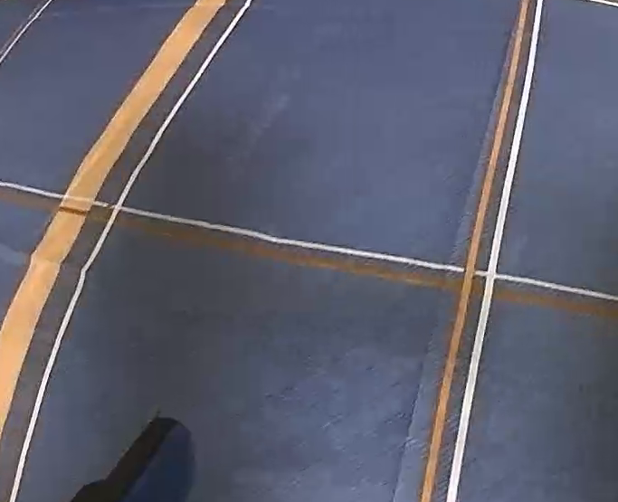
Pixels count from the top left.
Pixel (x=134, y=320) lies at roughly 26.2 cm from the camera.
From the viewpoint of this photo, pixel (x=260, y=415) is 22.5 cm away.
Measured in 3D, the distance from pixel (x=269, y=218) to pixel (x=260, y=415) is 9.7 cm.
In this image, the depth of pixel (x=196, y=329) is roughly 25.2 cm.
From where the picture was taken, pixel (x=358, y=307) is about 24.0 cm away.
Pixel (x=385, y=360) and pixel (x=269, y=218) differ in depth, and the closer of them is pixel (x=385, y=360).
